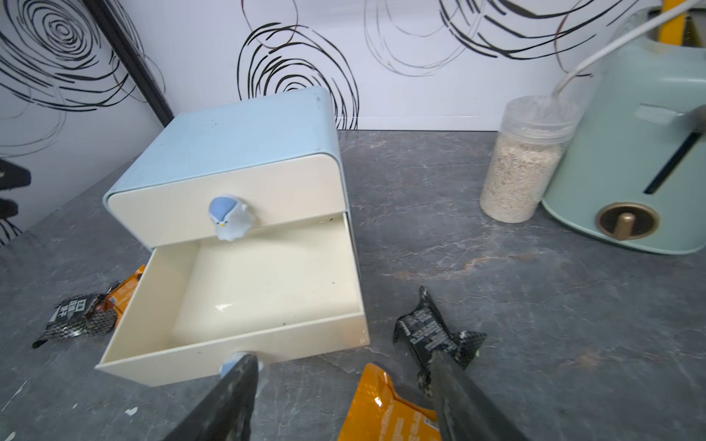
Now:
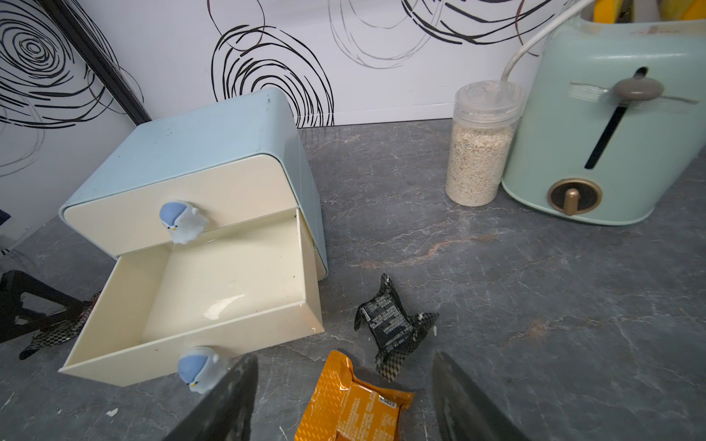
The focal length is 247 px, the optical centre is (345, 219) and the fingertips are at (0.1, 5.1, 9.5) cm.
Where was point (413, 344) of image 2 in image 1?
[458, 365]
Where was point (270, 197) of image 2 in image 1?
[321, 198]
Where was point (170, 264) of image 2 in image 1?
[199, 259]
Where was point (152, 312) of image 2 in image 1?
[183, 309]
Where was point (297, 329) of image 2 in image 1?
[345, 340]
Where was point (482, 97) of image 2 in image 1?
[533, 112]
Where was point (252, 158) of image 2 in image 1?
[311, 157]
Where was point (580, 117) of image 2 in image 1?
[647, 140]
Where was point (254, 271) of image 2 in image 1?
[291, 274]
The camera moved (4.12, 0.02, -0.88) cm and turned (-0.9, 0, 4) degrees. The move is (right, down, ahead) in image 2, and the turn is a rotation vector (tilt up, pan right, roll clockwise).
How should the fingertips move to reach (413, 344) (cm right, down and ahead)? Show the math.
In image 1: (458, 365)
Lens distortion: small
With the camera's turn undone = (458, 365) rotated by (0.9, 0, -4) degrees = (467, 352)
Shift in x = 467 - 413 = 54 px
Pixels from centre = 467 - 345 = 122 px
Depth = (focal length × move right - pixels from centre × move ahead) / shift = (247 × 4.12 - 122 × (-0.88)) / 54 = (1017.64 - (-107.36)) / 54 = 1125 / 54 = 20.8 cm
Right of the camera ≈ 5.8 cm
Down from the camera ≈ 9.9 cm
Offset = (right, down, depth) - fingertips = (5.8, 9.9, 20.8) - (0.1, 5.1, 9.5) = (5.7, 4.8, 11.3) cm
Between the fingers? no
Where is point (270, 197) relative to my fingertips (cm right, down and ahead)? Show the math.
In image 1: (321, 198)
Lens distortion: small
With the camera's turn undone = (321, 198) rotated by (0.9, 0, -4) degrees = (319, 196)
Shift in x = 319 - 270 = 49 px
Pixels from centre = 319 - 345 = -26 px
Depth = (focal length × move right - pixels from centre × move ahead) / shift = (247 × 4.12 - (-26) × (-0.88)) / 49 = (1017.64 - 22.88) / 49 = 994.76 / 49 = 20.3 cm
Right of the camera = (x - centre x) × depth / focal length = (270 - 345) × 20.3 / 247 = -6.2 cm
Down from the camera = (y - centre y) × depth / focal length = (197 - 219) × 20.3 / 247 = -1.8 cm
Offset = (right, down, depth) - fingertips = (-6.2, -1.8, 20.3) - (0.1, 5.1, 9.5) = (-6.3, -6.9, 10.8) cm
Between the fingers? no
